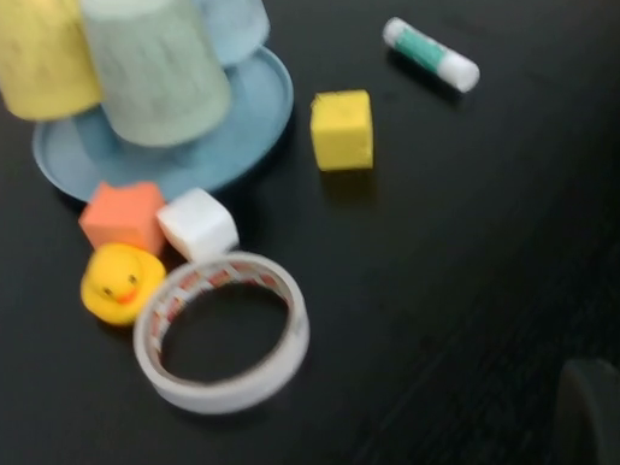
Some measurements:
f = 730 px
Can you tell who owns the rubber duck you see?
No, I can't tell who owns the duck from the photo.
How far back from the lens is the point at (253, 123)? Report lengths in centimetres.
About 53.0 centimeters
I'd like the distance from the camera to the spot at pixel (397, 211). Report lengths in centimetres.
About 45.7 centimeters
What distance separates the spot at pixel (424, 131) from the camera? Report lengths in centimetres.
About 50.5 centimeters
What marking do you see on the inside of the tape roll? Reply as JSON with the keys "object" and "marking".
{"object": "tape roll", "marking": "red printing on a pale inner surface"}
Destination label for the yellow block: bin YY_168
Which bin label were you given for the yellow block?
The yellow block's bin label is YY_168.
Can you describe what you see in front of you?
I see a dark surface with a blue plate holding upside-down pastel cups at the upper left. Near it are an orange block, a white block, a yellow block, a small yellow rubber duck and a roll of tape. A small white and green tube lies toward the top right.
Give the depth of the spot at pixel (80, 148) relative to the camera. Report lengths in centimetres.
About 54.3 centimeters
